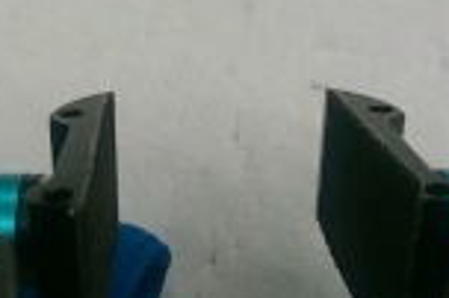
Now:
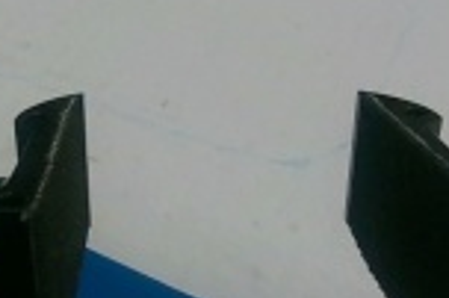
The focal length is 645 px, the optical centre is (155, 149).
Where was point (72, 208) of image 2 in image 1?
on the gripper
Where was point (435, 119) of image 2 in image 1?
on the gripper
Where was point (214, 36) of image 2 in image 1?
out of view
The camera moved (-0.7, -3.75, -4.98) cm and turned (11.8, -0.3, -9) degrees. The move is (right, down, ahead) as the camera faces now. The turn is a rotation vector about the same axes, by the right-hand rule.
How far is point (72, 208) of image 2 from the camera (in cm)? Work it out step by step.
Same point in image 1: it moves with the camera, so can't triangulate
Depth ~ 10.1 cm
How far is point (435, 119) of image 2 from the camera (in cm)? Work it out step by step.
Same point in image 1: it moves with the camera, so can't triangulate
Depth ~ 9.9 cm
